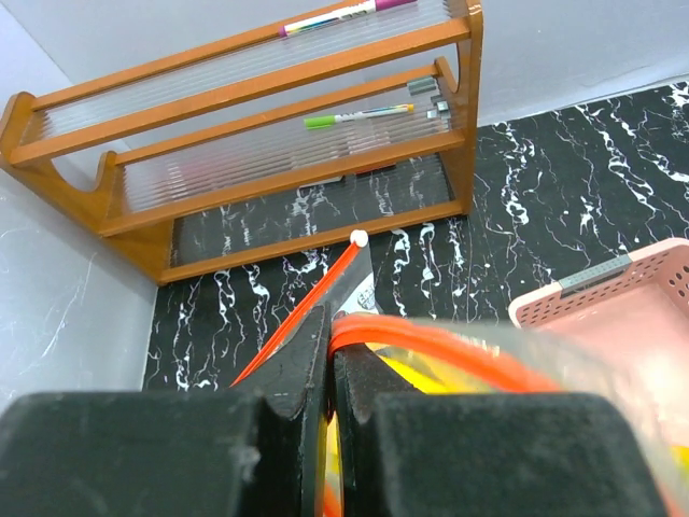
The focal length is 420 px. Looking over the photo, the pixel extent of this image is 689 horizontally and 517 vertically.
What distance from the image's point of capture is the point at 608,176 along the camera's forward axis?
59.1cm

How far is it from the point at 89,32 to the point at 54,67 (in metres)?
0.076

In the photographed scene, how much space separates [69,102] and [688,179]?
0.781 m

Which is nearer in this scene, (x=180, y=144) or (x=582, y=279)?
(x=582, y=279)

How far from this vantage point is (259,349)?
1.913 feet

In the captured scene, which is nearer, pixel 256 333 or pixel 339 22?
pixel 339 22

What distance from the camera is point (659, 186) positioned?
1.857 feet

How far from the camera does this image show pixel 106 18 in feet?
1.742

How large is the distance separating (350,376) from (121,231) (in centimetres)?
54.2

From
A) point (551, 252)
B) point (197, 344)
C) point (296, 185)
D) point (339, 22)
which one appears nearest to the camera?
point (339, 22)

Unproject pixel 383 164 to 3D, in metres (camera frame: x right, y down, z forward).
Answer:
(0.055, -0.114, 0.496)

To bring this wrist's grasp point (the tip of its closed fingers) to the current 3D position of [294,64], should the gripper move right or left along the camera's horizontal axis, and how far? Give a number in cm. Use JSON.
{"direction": "left", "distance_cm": 3.9}

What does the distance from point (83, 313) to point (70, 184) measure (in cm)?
16.9

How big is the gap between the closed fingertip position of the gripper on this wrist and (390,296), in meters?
0.436

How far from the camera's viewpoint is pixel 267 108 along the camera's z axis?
0.625m

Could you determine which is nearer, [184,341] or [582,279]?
[582,279]

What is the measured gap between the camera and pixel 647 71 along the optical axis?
0.649 m

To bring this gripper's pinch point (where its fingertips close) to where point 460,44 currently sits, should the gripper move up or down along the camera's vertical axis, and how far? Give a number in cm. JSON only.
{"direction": "up", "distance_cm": 22.9}

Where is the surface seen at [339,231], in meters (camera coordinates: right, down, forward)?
(0.004, -0.045, 0.626)

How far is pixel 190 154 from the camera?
59.0cm

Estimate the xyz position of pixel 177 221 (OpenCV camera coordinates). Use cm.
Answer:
(-28.1, -7.0, 74.1)

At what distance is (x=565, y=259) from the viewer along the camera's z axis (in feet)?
1.792

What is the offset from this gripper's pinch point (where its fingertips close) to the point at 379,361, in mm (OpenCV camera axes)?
(11, 3, -56)

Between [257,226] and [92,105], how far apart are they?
0.298 metres

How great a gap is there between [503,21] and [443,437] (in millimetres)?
677

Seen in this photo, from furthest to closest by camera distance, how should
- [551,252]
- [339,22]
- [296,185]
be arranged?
[551,252], [296,185], [339,22]

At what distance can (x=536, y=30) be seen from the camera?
23.04 inches
